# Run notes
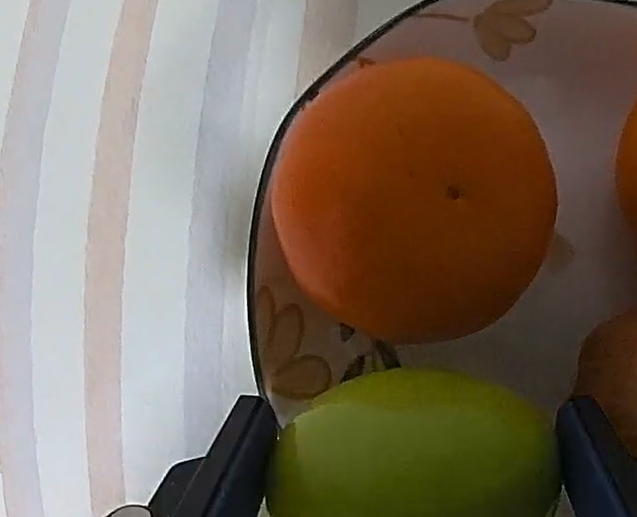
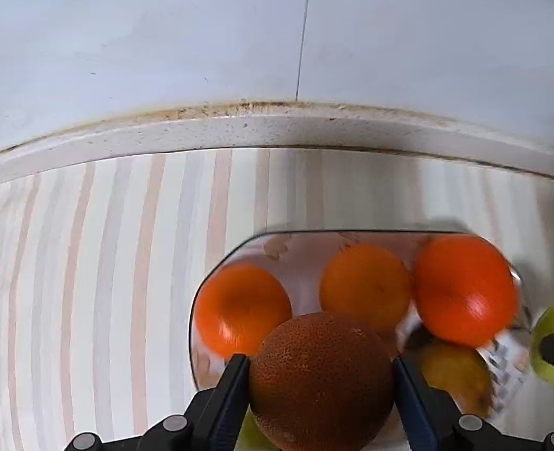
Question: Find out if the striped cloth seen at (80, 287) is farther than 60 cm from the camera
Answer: No.

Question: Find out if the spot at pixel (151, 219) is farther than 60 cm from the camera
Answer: No.

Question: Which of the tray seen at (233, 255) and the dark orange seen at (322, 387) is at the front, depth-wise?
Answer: The dark orange.

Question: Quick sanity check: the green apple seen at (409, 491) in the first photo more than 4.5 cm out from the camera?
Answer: Yes.

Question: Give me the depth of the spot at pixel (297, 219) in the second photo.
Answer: About 27 cm.

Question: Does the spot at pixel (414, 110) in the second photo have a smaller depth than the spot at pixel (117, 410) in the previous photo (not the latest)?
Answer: No.

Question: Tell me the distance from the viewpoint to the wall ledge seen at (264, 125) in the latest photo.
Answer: About 27 cm.

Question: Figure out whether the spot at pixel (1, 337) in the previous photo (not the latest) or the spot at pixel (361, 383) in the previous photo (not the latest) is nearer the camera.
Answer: The spot at pixel (361, 383) in the previous photo (not the latest).

